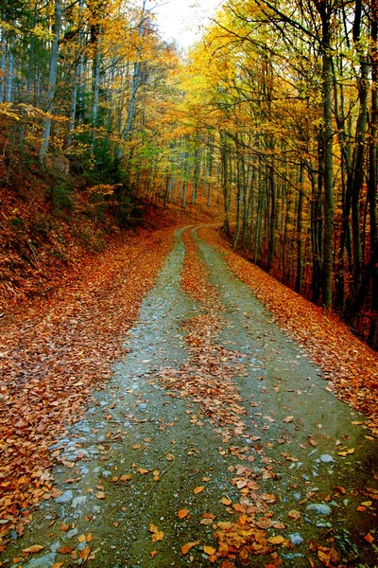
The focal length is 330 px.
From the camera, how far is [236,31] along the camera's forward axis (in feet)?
34.7

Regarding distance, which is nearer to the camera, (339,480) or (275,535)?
(275,535)

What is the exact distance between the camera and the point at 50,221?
12320mm

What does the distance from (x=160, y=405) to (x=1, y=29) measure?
17806 millimetres

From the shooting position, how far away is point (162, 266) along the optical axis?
1462 cm

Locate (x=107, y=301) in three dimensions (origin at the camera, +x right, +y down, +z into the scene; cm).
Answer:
(-242, 52, 966)

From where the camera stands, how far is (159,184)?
3491 centimetres

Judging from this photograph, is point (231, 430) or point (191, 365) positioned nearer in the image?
point (231, 430)

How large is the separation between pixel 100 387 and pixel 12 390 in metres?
1.33

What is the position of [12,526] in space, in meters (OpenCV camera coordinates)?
(-1.60, 2.20, 2.96)

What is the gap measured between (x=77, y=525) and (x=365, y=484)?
2.95 meters

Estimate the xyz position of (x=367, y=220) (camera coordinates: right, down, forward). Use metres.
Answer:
(9.25, -3.31, 16.97)

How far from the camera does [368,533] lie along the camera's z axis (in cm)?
293

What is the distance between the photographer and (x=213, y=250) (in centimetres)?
2012

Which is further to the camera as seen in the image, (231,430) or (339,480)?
(231,430)

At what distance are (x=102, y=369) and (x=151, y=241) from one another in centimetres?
1591

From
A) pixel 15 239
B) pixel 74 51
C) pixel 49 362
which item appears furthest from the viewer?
pixel 74 51

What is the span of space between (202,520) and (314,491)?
1.22 m

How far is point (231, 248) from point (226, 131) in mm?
11148

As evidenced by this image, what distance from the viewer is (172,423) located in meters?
4.51

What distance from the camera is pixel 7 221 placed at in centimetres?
998

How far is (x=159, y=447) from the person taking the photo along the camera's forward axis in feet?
13.4

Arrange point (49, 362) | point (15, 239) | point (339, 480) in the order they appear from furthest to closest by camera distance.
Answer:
point (15, 239) → point (49, 362) → point (339, 480)
